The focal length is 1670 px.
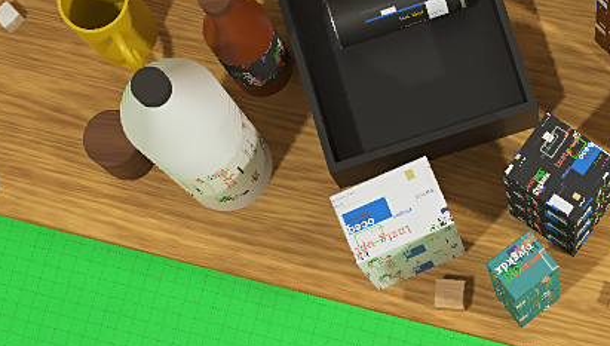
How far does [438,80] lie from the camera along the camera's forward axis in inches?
63.21

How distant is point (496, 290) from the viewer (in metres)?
1.489

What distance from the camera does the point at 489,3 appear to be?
161.3 cm

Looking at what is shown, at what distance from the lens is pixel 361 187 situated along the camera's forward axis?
1425mm

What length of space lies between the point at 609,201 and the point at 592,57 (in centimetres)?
15.3

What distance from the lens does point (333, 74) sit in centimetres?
162.3

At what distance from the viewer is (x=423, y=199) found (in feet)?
4.643

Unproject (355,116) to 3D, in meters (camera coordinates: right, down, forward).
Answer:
(0.049, -0.054, 1.611)

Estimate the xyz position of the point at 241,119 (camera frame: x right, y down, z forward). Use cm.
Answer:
(-5.6, -4.7, 146.9)

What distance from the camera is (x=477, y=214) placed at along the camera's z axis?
1.576 m

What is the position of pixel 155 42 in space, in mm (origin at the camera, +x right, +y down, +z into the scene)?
(-147, -128, 1657)

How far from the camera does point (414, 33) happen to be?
161.9 centimetres

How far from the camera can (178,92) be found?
1.347m
